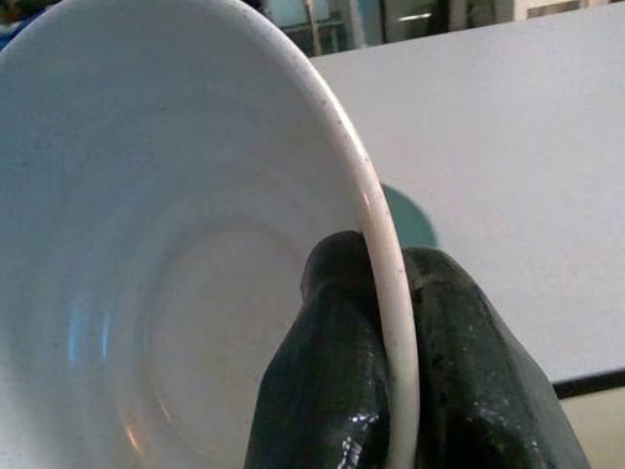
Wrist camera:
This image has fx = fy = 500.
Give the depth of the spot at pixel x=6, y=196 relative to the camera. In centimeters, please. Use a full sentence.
Relative to the camera, the spot at pixel x=6, y=196 sits at a depth of 13.6 cm.
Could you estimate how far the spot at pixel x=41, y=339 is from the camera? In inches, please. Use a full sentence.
From the viewpoint of this photo, the spot at pixel x=41, y=339 is 5.7 in away.
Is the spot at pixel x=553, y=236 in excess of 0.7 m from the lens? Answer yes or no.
No.
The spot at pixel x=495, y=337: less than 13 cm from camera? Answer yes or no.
Yes.
